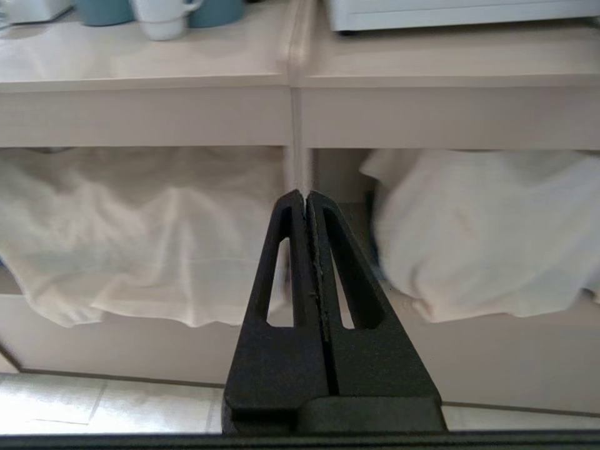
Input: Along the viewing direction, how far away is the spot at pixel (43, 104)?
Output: ~535mm
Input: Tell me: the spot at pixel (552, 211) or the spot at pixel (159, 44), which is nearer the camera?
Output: the spot at pixel (159, 44)
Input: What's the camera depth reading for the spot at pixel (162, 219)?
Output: ~798mm
